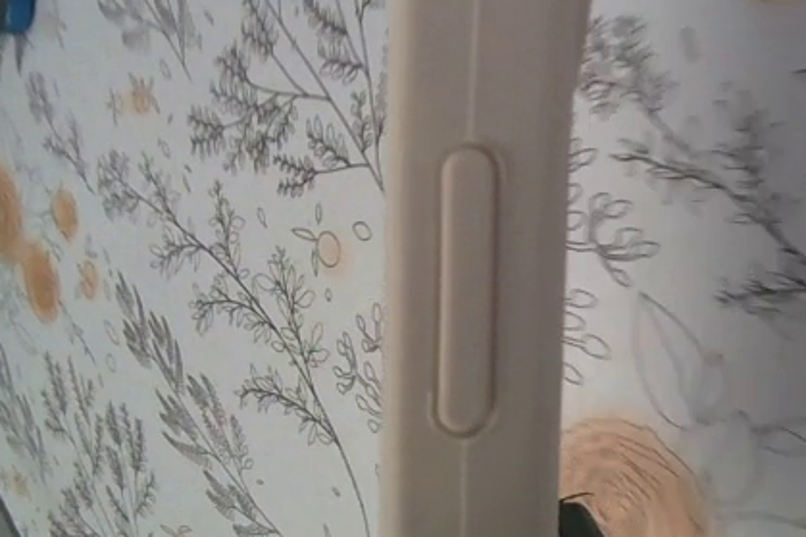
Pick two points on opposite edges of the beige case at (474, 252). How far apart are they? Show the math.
Real span ≈ 1.1 cm
Opposite edges: (387, 249), (563, 256)
Span in the image = √((563 - 387)² + (256 - 249)²) = 176 px
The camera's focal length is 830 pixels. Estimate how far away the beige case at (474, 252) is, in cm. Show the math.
Depth = focal length · real span / span in the image = 830 · 1.1 / 176 = 5.2 cm
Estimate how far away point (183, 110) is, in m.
0.241
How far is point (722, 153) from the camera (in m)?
0.141
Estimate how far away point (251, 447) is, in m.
0.241
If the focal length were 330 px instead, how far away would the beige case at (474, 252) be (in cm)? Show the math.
Depth = focal length · real span / span in the image = 330 · 1.1 / 176 = 2.1 cm
